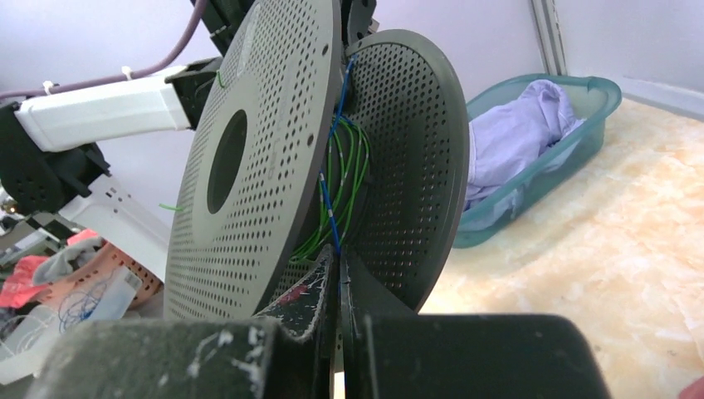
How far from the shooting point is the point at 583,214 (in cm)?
47.0

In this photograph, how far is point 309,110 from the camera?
112 mm

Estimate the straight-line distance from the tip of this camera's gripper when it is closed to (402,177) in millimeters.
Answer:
42

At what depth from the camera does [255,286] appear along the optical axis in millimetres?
113

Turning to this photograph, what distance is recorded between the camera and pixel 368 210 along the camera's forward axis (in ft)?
0.576

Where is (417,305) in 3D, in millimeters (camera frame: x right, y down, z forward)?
(25, 39, 136)

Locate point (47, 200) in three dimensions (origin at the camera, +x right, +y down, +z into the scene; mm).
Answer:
(-363, -2, 422)

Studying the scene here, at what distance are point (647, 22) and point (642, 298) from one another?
0.438 metres

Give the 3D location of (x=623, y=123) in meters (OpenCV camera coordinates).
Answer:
(0.427, -0.124, 0.559)

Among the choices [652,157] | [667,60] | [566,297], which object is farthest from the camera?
[667,60]

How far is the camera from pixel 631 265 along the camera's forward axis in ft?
1.283

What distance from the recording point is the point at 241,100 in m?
0.181

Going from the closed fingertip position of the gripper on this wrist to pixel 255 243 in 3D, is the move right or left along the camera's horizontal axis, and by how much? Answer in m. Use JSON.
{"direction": "left", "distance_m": 0.029}

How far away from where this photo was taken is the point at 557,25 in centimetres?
72.7

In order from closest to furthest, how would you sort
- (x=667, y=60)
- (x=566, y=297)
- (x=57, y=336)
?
(x=566, y=297), (x=667, y=60), (x=57, y=336)

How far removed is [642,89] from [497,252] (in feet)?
1.322

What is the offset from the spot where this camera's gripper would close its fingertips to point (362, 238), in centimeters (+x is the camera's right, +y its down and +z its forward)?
(0.9, -0.3, 2.6)

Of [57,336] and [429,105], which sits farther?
[57,336]

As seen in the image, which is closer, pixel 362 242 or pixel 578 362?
pixel 578 362

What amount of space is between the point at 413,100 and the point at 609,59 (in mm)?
687

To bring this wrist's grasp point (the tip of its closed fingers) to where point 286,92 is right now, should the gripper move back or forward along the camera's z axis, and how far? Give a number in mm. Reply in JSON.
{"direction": "back", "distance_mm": 18}

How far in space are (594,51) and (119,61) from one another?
891 millimetres

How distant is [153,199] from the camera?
81.9cm

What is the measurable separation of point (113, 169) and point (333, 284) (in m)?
0.842

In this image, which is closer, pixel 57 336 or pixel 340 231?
pixel 340 231

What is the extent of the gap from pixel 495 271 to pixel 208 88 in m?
0.408

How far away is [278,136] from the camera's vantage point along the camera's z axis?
0.127 meters
